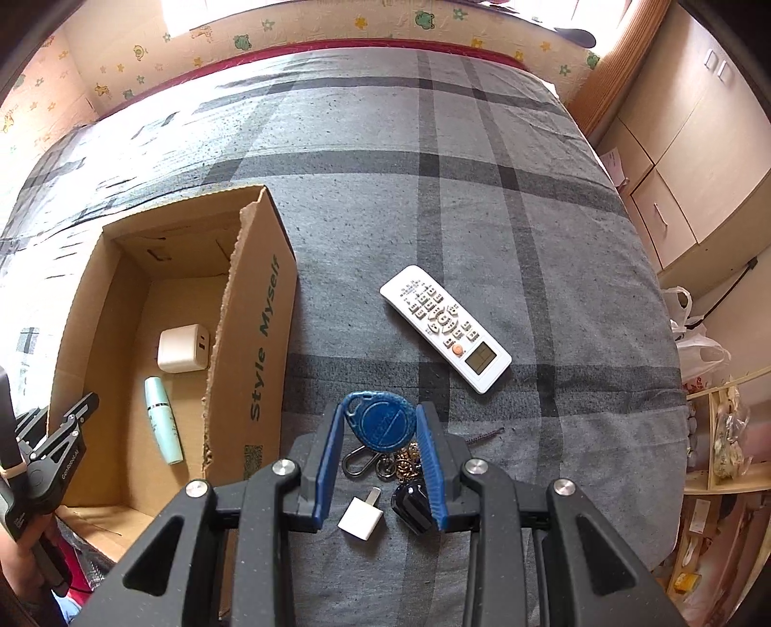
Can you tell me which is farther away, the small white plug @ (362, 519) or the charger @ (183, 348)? charger
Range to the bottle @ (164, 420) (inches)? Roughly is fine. 9
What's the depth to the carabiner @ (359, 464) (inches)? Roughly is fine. 9
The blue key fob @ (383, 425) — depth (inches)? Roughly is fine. 5
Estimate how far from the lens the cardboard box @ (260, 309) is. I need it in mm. 199
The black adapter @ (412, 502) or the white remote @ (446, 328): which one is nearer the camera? black adapter
